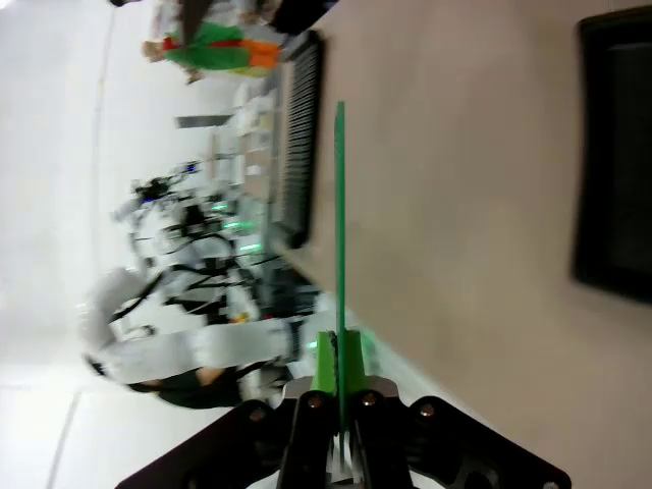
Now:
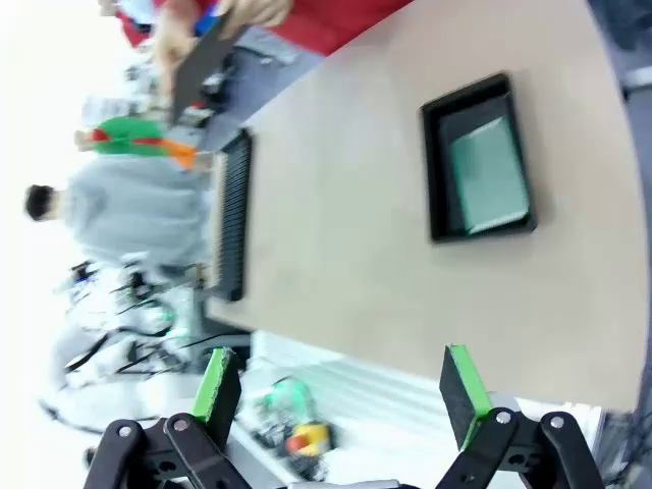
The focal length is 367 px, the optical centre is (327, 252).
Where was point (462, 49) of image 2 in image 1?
out of view
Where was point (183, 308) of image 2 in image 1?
[258, 221]
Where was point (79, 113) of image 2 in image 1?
[149, 23]
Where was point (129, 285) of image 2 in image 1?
[180, 224]
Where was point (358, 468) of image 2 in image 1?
hidden
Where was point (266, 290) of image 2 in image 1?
[334, 242]
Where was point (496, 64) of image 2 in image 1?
out of view
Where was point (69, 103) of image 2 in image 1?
[138, 14]
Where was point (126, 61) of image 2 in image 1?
out of view
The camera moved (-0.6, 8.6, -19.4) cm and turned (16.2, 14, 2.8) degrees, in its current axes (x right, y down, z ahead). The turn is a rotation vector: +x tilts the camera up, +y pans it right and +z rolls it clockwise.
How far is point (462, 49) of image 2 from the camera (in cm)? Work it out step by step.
In image 1: out of view, so can't triangulate
Estimated depth ≈ 42.6 cm
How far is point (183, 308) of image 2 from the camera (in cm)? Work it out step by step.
In image 1: (258, 221)
Lens distortion: too large to triangulate
Estimated depth ≈ 206.1 cm
